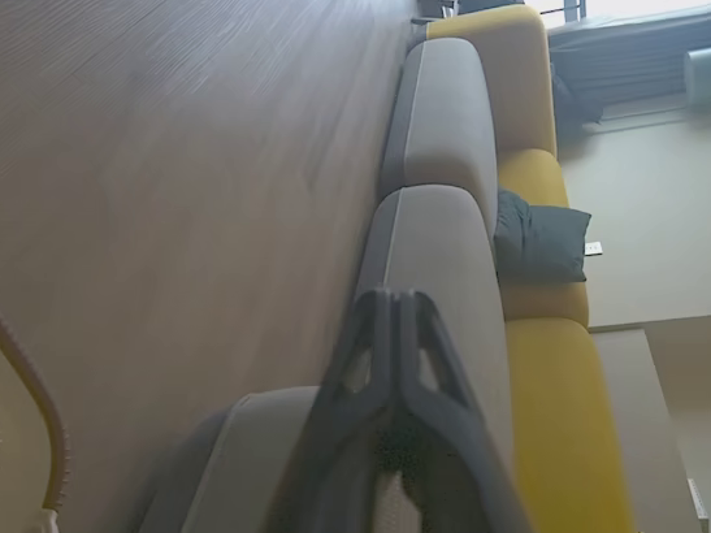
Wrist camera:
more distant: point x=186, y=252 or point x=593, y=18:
point x=593, y=18
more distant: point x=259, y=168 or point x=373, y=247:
point x=373, y=247
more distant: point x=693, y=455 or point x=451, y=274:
point x=693, y=455
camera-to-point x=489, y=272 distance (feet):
6
